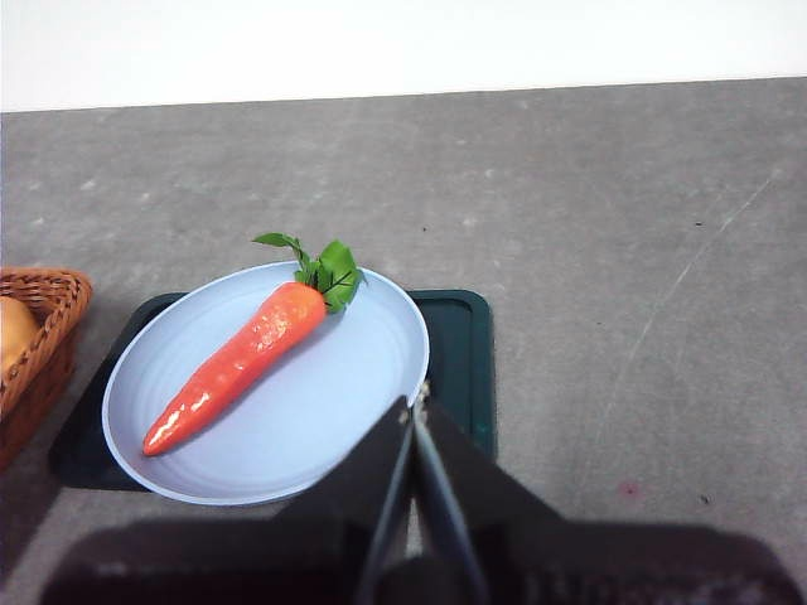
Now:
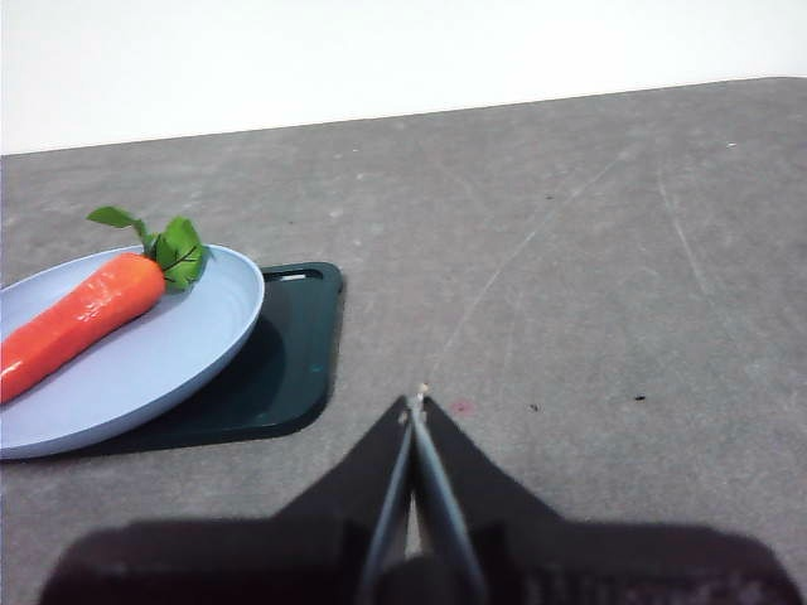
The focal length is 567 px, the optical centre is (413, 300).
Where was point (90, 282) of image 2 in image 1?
[264, 314]
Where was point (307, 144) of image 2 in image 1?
[426, 122]
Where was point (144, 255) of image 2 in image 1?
[307, 281]
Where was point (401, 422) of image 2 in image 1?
on the gripper
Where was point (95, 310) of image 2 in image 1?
[270, 343]
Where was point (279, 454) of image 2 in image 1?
hidden
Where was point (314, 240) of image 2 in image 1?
[452, 255]
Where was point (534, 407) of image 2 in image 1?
[704, 499]
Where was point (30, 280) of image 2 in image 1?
[197, 294]
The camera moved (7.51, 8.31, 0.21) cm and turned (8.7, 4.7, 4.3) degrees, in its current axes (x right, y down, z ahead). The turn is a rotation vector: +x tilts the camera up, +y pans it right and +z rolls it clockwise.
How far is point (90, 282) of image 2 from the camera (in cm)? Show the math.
Same point in image 1: (264, 314)
Lens distortion: small
Corrected for the turn = (264, 314) rotated by (-8.7, -4.7, -4.3) degrees = (215, 416)
Disparity in y = 416 − 282 = 134 px
Pixels from centre = 416 − 300 = 116 px
Depth = (focal length × move down − pixels from centre × move ahead) ÷ disparity = (567 × 8.31 − 116 × 0.21) ÷ 134 = (4711.77 − 24.36) ÷ 134 = 4687.41 ÷ 134 = 35.0 cm
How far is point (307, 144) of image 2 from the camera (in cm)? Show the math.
Same point in image 1: (426, 122)
Lens distortion: small
Corrected for the turn = (426, 122) rotated by (-8.7, -4.7, -4.3) degrees = (370, 214)
Disparity in y = 214 − 144 = 70 px
Pixels from centre = 214 − 300 = -86 px
Depth = (focal length × move down − pixels from centre × move ahead) ÷ disparity = (567 × 8.31 − (-86) × 0.21) ÷ 70 = (4711.77 − (-18.06)) ÷ 70 = 4729.83 ÷ 70 = 67.6 cm
